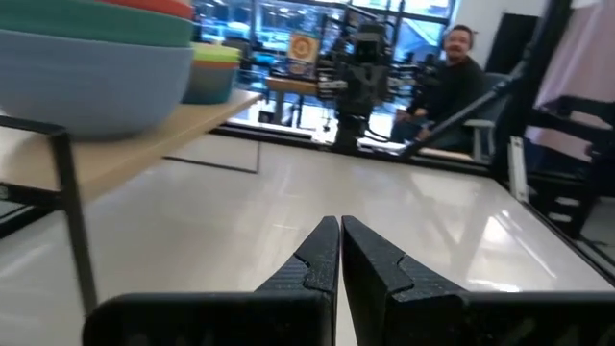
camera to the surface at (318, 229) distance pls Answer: 3.7 in
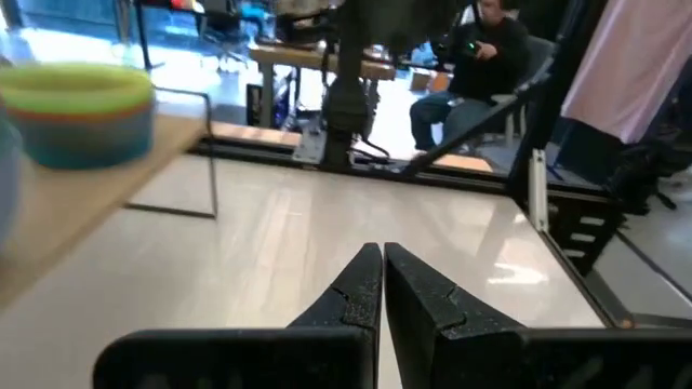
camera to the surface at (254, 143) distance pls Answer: 29.2 in
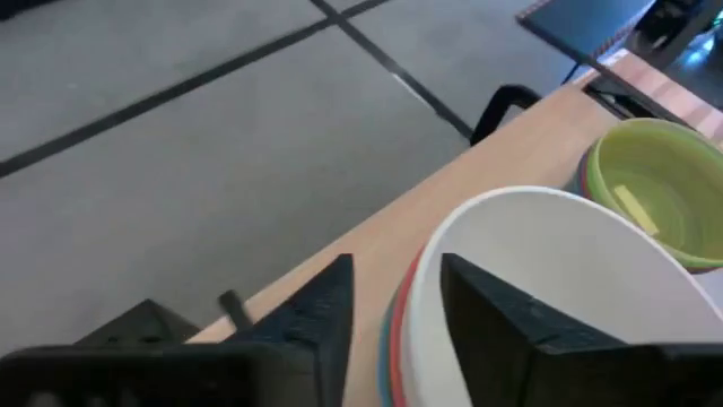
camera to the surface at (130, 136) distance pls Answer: 57.3 in
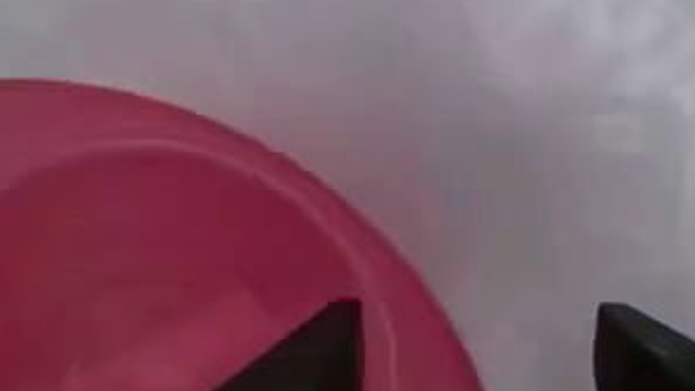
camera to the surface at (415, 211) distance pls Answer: 5.1 in
